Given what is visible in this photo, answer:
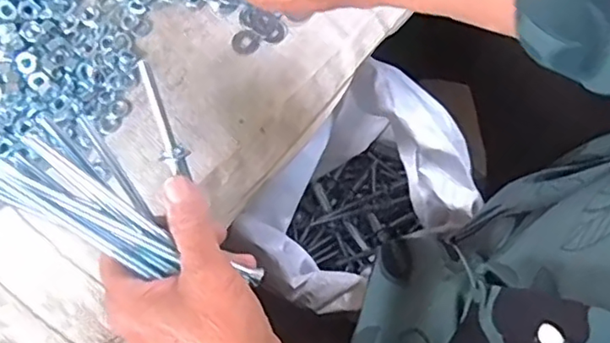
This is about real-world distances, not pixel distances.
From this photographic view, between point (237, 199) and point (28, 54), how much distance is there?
171 millimetres

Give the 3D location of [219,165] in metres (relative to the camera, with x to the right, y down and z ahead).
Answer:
(-0.057, -0.004, 0.396)

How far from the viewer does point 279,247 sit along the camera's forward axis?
495 millimetres

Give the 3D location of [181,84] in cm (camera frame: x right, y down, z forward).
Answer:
(-8.6, -6.0, 41.2)

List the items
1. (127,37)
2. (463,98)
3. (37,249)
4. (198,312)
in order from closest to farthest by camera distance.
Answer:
(198,312) → (37,249) → (127,37) → (463,98)

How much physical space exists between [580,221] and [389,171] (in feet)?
1.23

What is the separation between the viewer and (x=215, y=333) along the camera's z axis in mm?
290

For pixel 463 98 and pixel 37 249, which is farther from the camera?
pixel 463 98

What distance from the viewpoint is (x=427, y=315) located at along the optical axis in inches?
14.89

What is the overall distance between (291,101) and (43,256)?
0.19 meters

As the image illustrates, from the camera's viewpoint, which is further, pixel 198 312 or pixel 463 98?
pixel 463 98

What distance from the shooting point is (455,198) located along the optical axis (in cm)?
51.1

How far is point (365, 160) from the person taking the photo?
66.2cm

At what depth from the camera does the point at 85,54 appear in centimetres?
41.0

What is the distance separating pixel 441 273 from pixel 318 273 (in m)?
0.14

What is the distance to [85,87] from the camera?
0.40m

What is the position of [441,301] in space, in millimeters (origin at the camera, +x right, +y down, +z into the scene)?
(87, 83, 377)

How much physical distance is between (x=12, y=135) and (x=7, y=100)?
0.079 feet

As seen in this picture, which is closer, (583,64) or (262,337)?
(262,337)

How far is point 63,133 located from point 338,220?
30.7 centimetres

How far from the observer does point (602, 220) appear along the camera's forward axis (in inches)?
10.72

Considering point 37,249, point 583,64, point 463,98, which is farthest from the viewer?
point 463,98

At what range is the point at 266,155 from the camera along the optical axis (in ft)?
1.35
